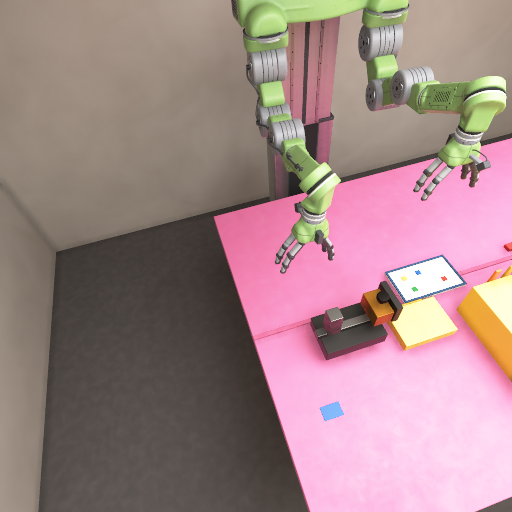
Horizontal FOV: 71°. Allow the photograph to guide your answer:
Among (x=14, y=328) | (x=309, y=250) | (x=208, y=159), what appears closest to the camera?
(x=309, y=250)

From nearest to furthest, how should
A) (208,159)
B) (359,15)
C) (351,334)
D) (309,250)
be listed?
(351,334)
(309,250)
(359,15)
(208,159)

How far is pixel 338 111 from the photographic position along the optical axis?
2.34 metres

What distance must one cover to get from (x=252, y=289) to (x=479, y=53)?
2293 mm

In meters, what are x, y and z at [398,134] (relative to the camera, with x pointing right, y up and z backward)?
(1.054, 0.899, -2.640)

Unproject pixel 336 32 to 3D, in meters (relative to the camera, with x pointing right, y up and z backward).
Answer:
(0.287, 0.797, -1.273)

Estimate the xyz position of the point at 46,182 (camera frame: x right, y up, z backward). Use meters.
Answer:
(-1.237, 0.434, -2.107)

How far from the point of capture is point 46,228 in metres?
2.35

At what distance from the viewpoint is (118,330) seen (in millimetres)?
2092

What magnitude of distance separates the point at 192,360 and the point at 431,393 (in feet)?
4.12

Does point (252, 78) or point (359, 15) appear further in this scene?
point (359, 15)

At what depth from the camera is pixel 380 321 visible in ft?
3.44

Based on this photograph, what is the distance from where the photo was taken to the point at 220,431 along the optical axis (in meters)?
1.72

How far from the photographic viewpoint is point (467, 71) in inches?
94.56

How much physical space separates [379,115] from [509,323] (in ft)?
6.09

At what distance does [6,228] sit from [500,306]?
7.515ft

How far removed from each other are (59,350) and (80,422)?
1.503 ft

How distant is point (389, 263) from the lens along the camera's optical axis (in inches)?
52.88

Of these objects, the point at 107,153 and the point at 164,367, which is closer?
the point at 164,367

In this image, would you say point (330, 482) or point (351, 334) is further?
point (351, 334)

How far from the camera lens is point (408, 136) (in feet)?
8.81

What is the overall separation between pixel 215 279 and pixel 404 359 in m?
1.38

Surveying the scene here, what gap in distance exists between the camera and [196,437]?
1705mm
